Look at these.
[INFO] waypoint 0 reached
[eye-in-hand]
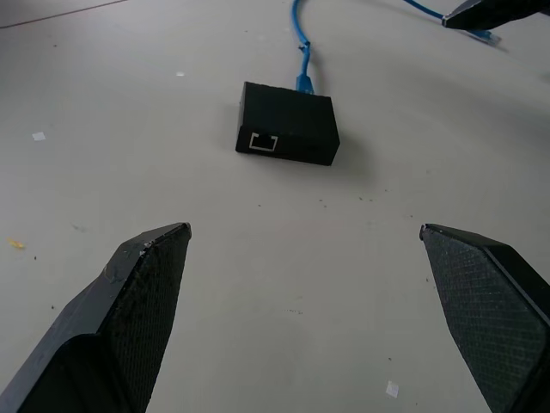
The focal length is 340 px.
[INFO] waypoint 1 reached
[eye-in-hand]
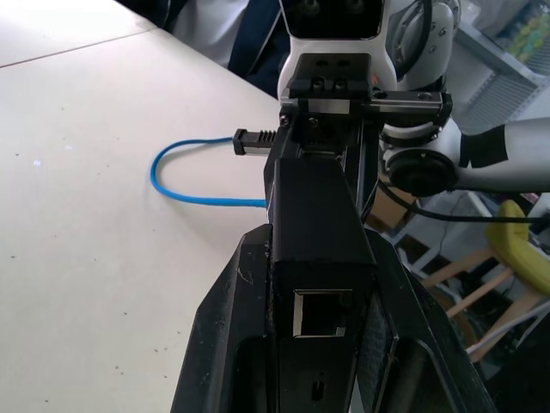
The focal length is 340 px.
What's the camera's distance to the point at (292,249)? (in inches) approx. 2.6 in
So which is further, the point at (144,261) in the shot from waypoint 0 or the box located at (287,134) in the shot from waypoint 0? the box located at (287,134) in the shot from waypoint 0
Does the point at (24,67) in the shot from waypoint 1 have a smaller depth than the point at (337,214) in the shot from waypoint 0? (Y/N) N
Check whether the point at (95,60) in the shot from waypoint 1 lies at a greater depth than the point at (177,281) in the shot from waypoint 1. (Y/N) Y
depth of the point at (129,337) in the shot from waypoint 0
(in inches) approx. 2.5 in
